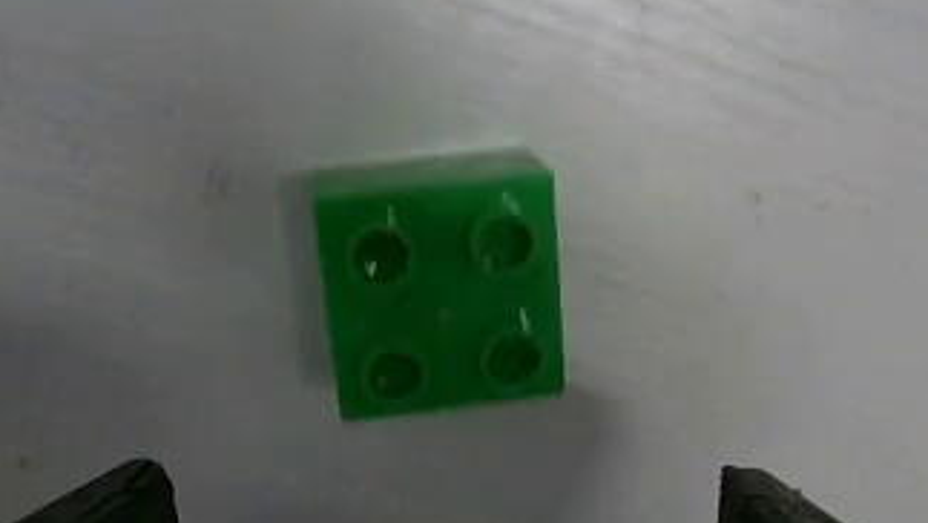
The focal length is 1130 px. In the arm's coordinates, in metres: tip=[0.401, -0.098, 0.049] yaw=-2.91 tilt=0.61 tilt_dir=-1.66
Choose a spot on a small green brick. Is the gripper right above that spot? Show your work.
Small green brick: pixel (435, 245)
Where the gripper would land: (401, 398)
Gap right in the image ≈ 0.002 m
Gap up in the image ≈ 0.029 m
Image right, in the arm's axes = (cos(yaw), sin(yaw)) = (cos(-2.91), sin(-2.91)) = (-0.973, -0.230)
Image up, in the arm's axes = (-sin(yaw), cos(yaw)) = (0.230, -0.973)
Move = gap right × image right + gap up × image up = 0.002 × (-0.973, -0.230) + 0.029 × (0.230, -0.973) = (0.005, -0.029) m
New position = tip + move = (0.401, -0.098) + (0.005, -0.029) = (0.406, -0.127) m
Length of the move = √(0.005² + (-0.029)²) = 0.029 m
Lined up (within 0.02 m)? 0.029 ≥ 0.02, so no
